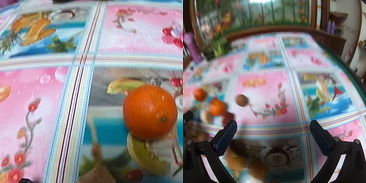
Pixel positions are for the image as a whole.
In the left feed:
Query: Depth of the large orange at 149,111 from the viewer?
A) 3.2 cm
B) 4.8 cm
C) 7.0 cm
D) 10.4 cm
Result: D) 10.4 cm
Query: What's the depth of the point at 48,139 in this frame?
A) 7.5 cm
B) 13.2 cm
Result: B) 13.2 cm
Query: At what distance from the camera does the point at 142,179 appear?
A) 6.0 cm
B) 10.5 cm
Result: B) 10.5 cm
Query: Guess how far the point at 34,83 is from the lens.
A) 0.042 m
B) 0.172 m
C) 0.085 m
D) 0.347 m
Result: B) 0.172 m
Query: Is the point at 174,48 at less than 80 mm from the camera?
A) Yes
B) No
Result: B) No
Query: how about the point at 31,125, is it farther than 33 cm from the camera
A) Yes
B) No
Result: B) No
